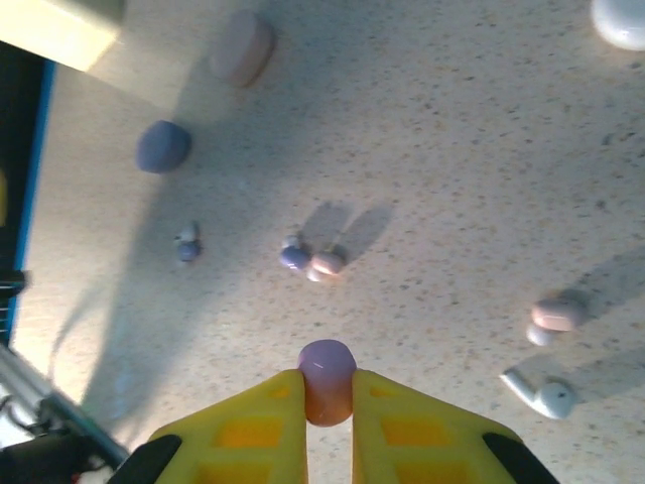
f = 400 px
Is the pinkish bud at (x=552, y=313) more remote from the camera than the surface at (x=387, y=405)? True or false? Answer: true
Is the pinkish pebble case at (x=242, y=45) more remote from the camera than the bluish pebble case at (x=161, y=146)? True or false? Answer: false
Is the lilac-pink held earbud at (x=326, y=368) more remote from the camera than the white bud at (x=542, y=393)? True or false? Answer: false
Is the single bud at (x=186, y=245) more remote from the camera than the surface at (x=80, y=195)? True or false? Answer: false
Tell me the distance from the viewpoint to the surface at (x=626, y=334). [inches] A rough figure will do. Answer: 7
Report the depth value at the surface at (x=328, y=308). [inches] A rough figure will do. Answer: 11
